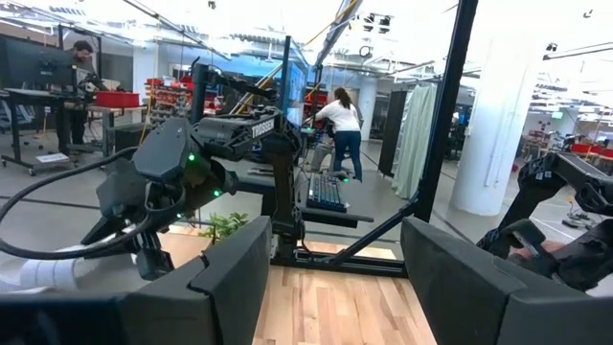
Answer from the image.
[request] I want to know how far the surface at (11, 166) is from the camera. Answer in m.
[reply] 3.85m
[request] What's farther from the viewpoint: the surface at (419, 260) or the surface at (444, 23)?
[reply] the surface at (444, 23)
[request] The surface at (173, 240) closer than 1m to the lens?
[reply] yes
